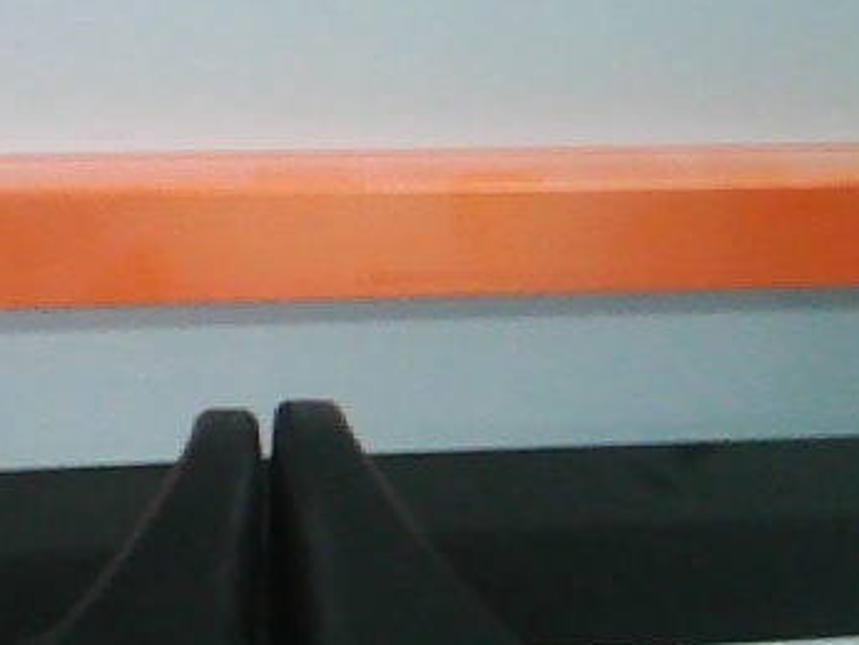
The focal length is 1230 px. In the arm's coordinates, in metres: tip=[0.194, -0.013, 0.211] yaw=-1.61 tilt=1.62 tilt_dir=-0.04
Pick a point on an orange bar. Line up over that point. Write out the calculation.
Orange bar: at (53, 232)
Going straight down, the gripper lands at: (266, 585)
Error right in the image ≈ -0.036 m
Error up in the image ≈ 0.095 m
Image right, in the arm's axes = (cos(yaw), sin(yaw)) = (cos(-1.61), sin(-1.61)) = (-0.039, -0.999)
Image up, in the arm's axes = (-sin(yaw), cos(yaw)) = (0.999, -0.039)
Move = error right × image right + error up × image up = -0.036 × (-0.039, -0.999) + 0.095 × (0.999, -0.039) = (0.096, 0.032) m
New position = tip + move = (0.194, -0.013) + (0.096, 0.032) = (0.290, 0.019) m
Length of the move = √(0.096² + 0.032²) = 0.101 m
Lined up before moving (within 0.02 m)? 0.101 ≥ 0.02, so no
